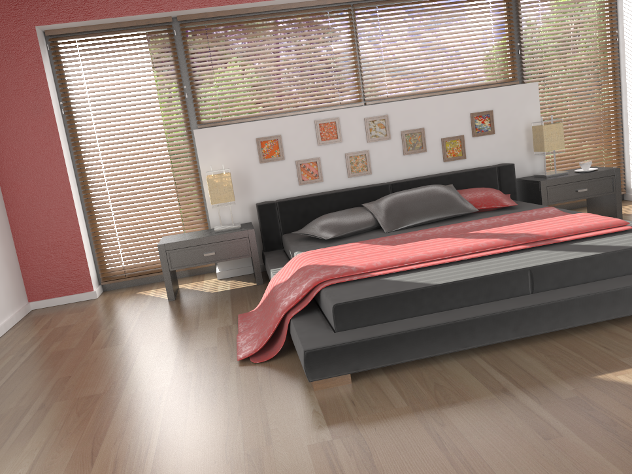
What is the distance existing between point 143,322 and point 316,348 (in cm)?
182

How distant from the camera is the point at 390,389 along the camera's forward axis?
2304 mm

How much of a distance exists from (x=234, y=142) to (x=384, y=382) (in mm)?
2726

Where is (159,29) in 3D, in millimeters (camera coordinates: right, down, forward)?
(-1253, -1661, 4658)

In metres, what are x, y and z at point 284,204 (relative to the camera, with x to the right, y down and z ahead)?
(-0.24, -0.25, 4.52)

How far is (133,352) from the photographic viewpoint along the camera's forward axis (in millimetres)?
3215

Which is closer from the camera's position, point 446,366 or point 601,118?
point 446,366

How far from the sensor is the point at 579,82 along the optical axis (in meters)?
5.25

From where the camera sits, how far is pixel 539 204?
15.2 ft

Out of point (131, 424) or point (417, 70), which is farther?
point (417, 70)

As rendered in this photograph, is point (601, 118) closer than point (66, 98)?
No

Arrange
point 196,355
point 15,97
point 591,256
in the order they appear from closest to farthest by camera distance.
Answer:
1. point 591,256
2. point 196,355
3. point 15,97

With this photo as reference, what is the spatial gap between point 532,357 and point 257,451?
3.93 feet

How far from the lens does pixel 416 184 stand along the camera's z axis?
466 centimetres

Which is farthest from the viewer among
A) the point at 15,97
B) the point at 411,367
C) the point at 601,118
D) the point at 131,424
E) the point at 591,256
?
the point at 601,118

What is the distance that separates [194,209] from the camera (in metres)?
4.87

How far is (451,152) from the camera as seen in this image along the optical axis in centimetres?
486

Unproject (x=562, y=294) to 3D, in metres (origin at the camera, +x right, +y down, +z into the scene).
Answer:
(1.09, 0.26, 2.56)

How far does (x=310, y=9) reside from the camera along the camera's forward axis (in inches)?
189

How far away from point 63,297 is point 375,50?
128 inches

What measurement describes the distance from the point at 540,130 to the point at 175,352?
11.0 feet

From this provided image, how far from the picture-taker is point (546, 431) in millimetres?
1849

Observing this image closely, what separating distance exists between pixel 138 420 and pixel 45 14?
3.33 m
